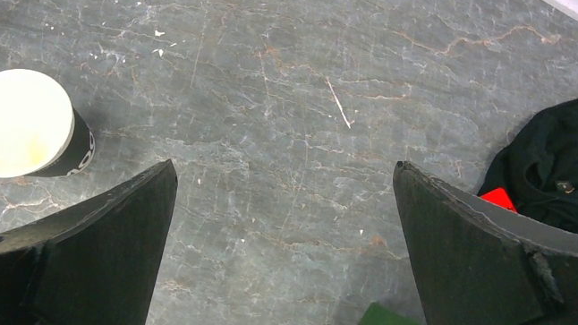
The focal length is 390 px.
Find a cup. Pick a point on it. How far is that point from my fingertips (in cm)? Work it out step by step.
Where the fingertips would meet: at (283, 169), depth: about 15.0 cm
Cup: at (20, 131), depth: about 30.7 cm
Forward = object depth - fingertip depth = 30.7 - 15.0 = 15.7 cm
Right of the fingertips: about -21.3 cm
Down from the fingertips: about -1.2 cm
Distance = sqrt(forward^2 + right^2 + down^2) = sqrt(15.7^2 + (-21.3)^2 + (-1.2)^2) = 26.5 cm
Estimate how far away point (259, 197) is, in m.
0.43
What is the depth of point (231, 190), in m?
0.43
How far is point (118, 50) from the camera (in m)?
0.45
